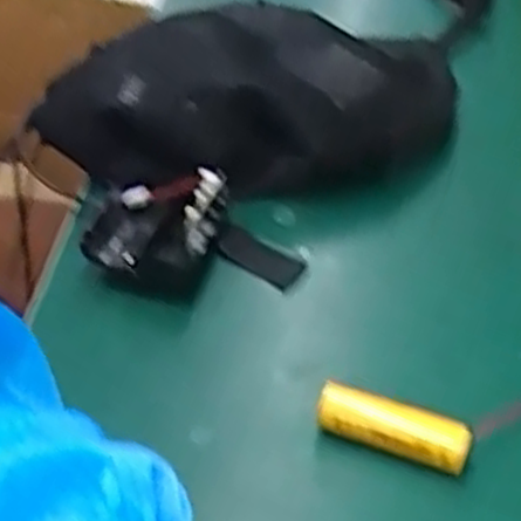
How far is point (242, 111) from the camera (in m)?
0.558
